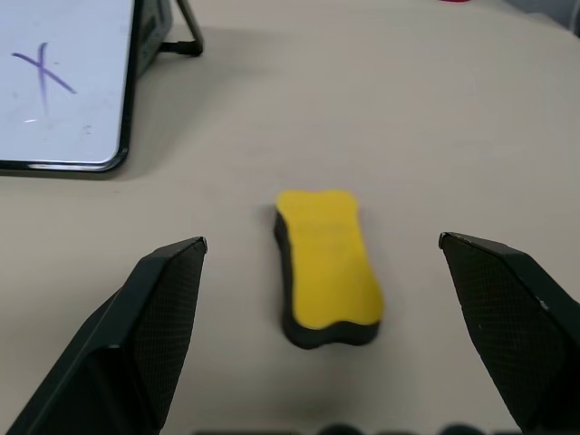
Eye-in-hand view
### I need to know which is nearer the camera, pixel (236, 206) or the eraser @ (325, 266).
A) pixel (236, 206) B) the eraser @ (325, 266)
B

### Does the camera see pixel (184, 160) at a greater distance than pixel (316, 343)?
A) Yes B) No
A

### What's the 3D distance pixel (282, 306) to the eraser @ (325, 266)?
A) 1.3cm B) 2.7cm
B

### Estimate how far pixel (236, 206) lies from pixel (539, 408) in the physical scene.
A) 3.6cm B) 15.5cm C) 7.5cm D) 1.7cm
B

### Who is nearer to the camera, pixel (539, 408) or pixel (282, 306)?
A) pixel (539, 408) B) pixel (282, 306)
A

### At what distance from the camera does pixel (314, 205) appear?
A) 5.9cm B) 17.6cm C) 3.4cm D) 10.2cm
B

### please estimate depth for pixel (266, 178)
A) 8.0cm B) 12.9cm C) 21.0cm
C

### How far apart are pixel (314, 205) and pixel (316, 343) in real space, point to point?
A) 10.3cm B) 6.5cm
B

